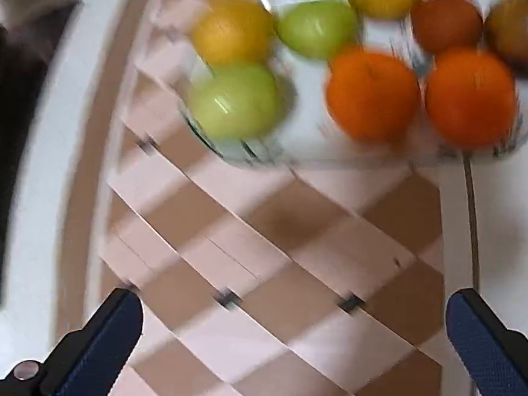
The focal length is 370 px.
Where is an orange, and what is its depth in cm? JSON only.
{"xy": [469, 95], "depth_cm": 20.0}
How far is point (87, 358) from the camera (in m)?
0.071
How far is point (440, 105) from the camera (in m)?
0.212
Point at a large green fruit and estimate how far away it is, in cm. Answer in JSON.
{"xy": [237, 103], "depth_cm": 22.7}
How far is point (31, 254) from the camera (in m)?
0.291
